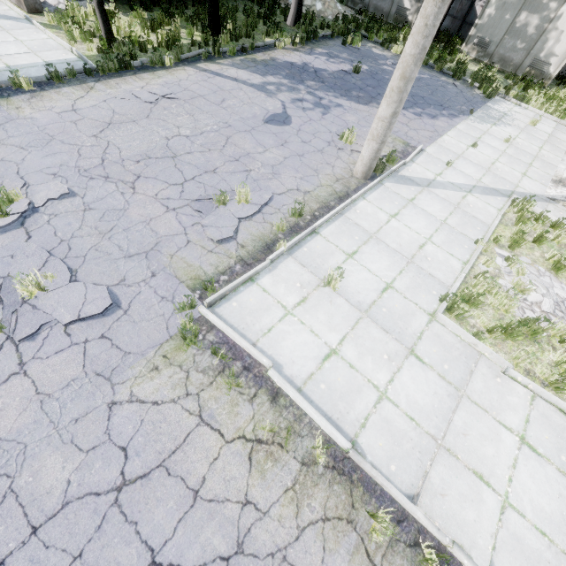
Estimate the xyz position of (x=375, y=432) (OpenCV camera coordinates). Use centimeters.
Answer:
(135, 218, 412)

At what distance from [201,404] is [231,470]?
3.02ft

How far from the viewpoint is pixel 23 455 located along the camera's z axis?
132 inches

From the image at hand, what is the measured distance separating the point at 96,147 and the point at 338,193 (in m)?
6.04

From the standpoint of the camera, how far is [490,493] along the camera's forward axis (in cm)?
390

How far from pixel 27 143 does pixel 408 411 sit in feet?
31.7

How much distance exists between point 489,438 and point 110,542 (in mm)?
5216

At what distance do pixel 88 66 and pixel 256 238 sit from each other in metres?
8.49

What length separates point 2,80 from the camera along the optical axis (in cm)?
761

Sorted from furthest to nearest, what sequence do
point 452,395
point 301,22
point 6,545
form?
point 301,22
point 452,395
point 6,545

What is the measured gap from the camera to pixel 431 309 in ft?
18.4

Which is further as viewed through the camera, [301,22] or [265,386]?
[301,22]

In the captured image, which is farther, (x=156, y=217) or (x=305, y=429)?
(x=156, y=217)

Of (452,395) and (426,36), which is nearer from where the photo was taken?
(452,395)

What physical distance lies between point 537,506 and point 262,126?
1010 centimetres

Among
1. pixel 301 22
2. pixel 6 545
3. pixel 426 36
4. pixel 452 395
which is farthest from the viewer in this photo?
pixel 301 22

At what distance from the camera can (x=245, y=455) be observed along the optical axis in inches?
146

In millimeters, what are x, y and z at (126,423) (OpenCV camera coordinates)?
(-2046, 1837, 3709)

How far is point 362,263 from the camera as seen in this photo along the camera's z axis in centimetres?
603

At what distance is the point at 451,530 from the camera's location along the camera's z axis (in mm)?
3537

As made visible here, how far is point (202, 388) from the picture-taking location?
410 cm

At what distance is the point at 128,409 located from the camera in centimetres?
380

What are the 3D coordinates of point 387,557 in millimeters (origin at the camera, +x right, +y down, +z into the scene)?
(1240, 3250, 3350)
